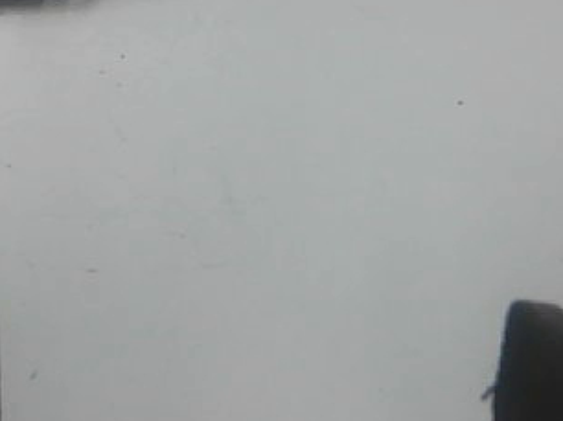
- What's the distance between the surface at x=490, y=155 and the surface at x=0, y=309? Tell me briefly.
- Roughly 245 mm.
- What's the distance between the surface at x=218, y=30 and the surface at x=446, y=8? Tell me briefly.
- Roughly 133 mm.
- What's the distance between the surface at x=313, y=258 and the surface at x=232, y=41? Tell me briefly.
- Roughly 154 mm.
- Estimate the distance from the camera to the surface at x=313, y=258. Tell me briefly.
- Looks like 427 mm.
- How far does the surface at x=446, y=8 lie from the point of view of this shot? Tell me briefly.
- The camera is 528 mm from the surface at x=446, y=8.
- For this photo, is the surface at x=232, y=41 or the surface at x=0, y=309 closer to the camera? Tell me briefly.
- The surface at x=0, y=309, I think.
